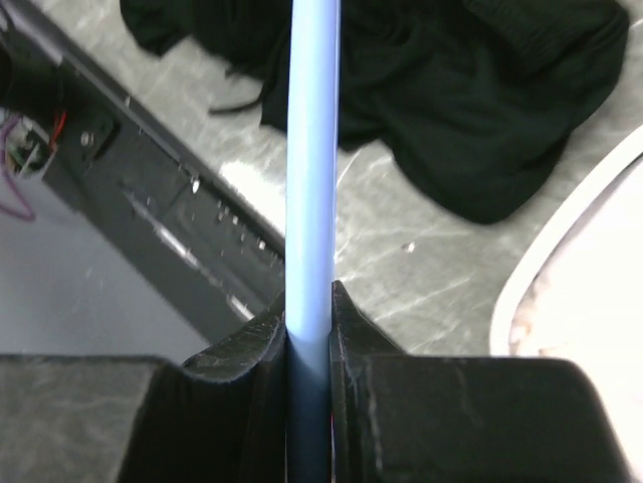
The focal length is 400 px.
### camera to the spot at column 157, row 428 distance pls
Approximately 3.1 cm.

### Checking: how far is the spot at column 548, row 185 from the spot at column 404, row 272?
13.9 cm or so.

### Does the spot at column 404, row 272 appear deeper in the image than the spot at column 61, row 213?
No.

